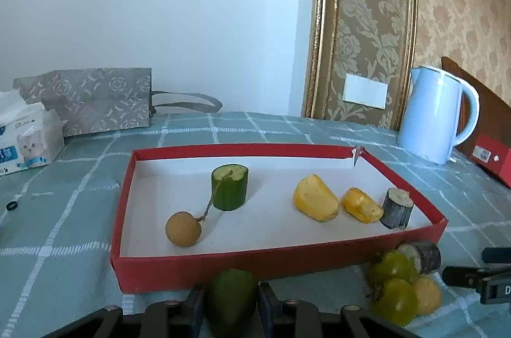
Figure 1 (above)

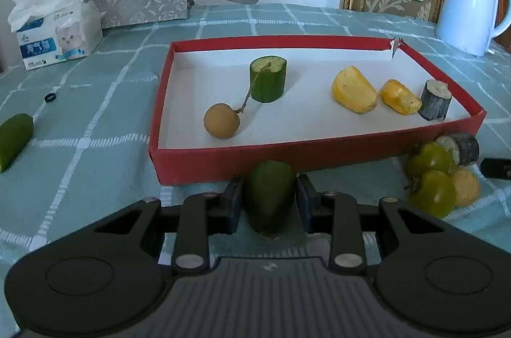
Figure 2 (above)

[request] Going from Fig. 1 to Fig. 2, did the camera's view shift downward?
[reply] Yes.
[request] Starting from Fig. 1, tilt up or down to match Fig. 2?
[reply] Down.
